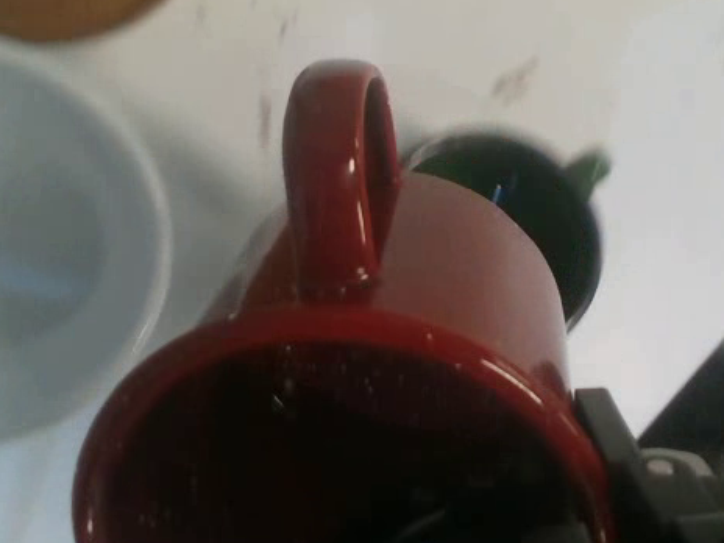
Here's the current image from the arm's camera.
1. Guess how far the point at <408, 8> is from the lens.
41.9 cm
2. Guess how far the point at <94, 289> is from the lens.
39.7 cm
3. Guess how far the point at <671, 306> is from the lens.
43.8 cm
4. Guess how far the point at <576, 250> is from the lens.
35.8 cm
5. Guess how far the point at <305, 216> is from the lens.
13.6 cm
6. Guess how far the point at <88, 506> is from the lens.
15.1 cm
